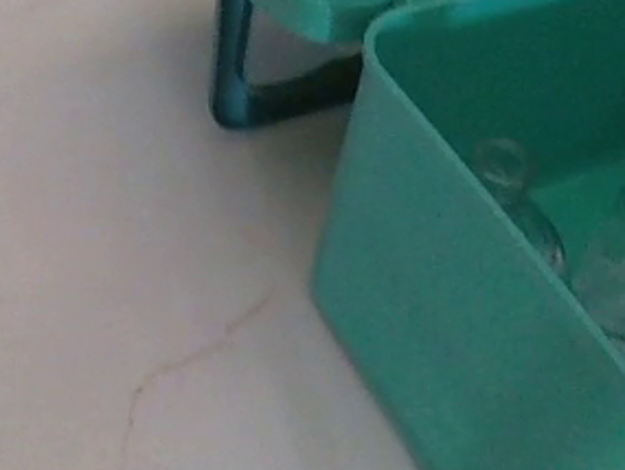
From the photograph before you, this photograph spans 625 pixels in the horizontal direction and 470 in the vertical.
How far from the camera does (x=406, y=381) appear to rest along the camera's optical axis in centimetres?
29.8

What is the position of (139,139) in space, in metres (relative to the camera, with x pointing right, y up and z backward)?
(-0.080, 0.043, -0.391)

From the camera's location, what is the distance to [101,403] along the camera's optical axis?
30.6cm

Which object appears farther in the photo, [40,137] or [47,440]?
[40,137]

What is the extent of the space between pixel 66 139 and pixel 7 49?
0.068 meters

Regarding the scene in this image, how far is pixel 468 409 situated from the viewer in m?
0.269

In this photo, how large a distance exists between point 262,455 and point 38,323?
9.9cm

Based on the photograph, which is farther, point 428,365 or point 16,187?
point 16,187

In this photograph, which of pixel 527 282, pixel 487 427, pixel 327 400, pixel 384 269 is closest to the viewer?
pixel 527 282

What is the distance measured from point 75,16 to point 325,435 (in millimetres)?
254

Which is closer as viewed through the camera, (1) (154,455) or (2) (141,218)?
(1) (154,455)

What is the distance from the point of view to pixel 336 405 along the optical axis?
0.323 metres

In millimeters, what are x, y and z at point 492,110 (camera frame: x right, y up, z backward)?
(68, 47, -342)

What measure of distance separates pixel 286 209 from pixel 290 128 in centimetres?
5.1

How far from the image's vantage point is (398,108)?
249 millimetres

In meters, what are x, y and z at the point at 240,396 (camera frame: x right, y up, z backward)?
(-0.027, -0.060, -0.318)

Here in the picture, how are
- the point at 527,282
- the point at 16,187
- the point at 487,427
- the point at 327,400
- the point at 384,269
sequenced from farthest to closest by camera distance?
the point at 16,187 > the point at 327,400 > the point at 384,269 > the point at 487,427 > the point at 527,282

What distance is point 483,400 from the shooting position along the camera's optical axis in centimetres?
25.9

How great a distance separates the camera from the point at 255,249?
36.4 cm

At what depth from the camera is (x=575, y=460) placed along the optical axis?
23.1cm

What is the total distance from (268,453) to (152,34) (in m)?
0.233

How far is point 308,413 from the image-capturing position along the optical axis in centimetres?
31.9

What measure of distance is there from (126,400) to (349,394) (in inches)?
3.32
